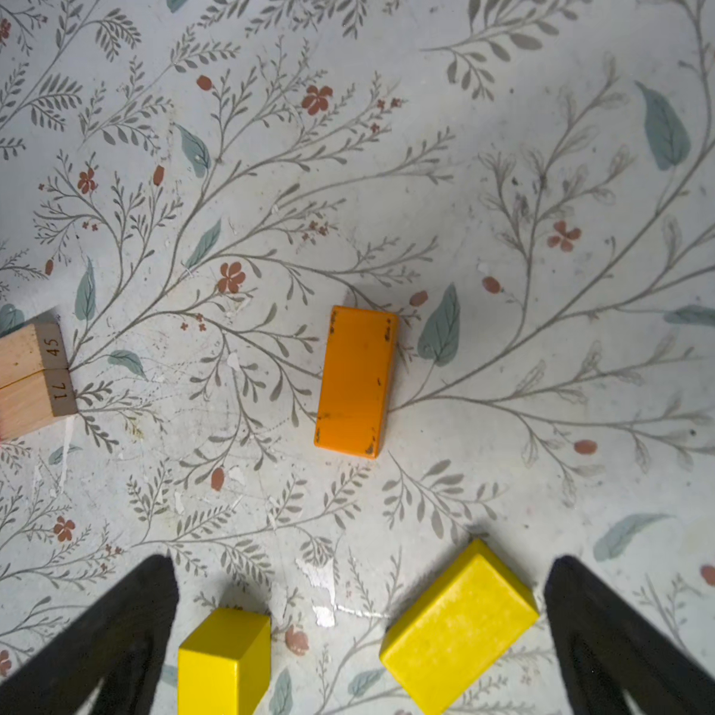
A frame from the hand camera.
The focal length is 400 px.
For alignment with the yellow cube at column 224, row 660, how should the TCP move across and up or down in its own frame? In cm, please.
5.6cm left / 9.6cm down
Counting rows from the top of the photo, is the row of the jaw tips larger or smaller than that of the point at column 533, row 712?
Smaller
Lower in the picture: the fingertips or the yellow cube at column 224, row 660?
The yellow cube at column 224, row 660
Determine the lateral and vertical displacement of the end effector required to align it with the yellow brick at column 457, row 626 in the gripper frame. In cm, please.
3.9cm right / 7.5cm down
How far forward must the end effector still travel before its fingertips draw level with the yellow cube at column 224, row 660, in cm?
3.3cm
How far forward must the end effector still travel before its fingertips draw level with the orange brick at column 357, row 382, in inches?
3.3in
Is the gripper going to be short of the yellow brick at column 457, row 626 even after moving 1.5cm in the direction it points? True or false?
True
